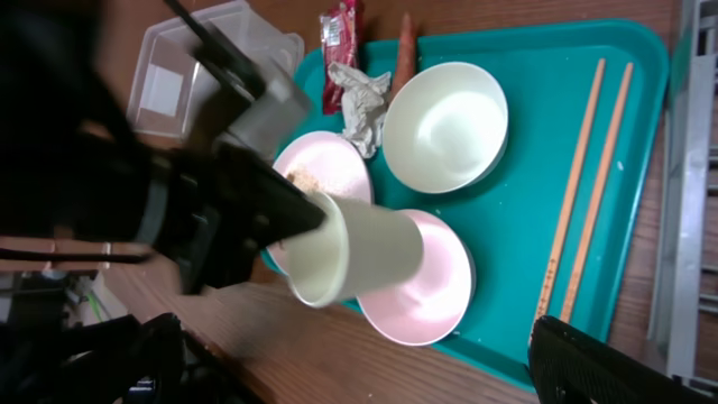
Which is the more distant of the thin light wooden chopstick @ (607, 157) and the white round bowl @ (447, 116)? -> the white round bowl
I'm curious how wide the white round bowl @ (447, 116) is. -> 0.113m
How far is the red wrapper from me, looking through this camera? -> 0.432m
